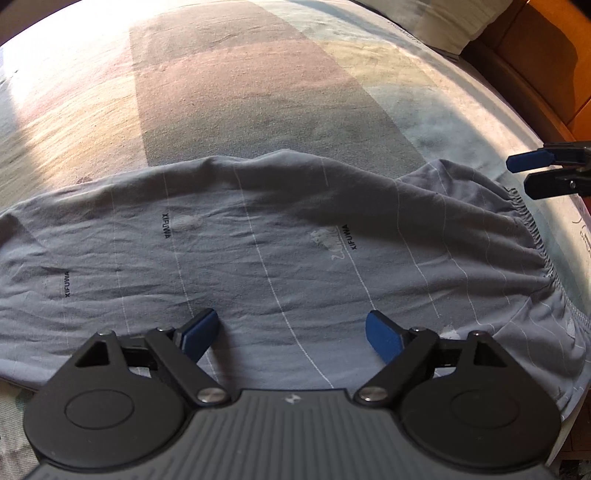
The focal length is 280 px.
**Question:** Which is nearer to the camera, would you say: the grey trousers @ <296, 259> or the bed @ <240, 92>? Return JSON.
**Answer:** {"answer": "grey trousers"}

**Question:** Distance of pixel <527, 292> from the lens (millimetres)? A rough figure will do. Return JSON.
**Answer:** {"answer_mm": 202}

**Question:** Pixel <381, 117> or pixel <471, 64>, farther from camera? Return JSON.
**Answer:** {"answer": "pixel <471, 64>"}

**Question:** Is pixel <271, 170> nearer to the camera than pixel <152, 36>, or the other way round? Return JSON.
**Answer:** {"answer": "pixel <271, 170>"}

**Question:** Which is more close to camera, pixel <179, 355> or pixel <153, 268>? Return JSON.
**Answer:** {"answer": "pixel <179, 355>"}

**Question:** Length of the straight line joining the bed @ <240, 92> and the grey trousers @ <296, 259> (millimetres)? A rough figure will do. Return JSON.
**Answer:** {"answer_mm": 176}

**Question:** Not the pixel distance, the real one: how far is pixel <527, 292> from pixel <153, 268> (millimetres)? A rough figure will do. Return JSON.
**Answer:** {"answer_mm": 332}

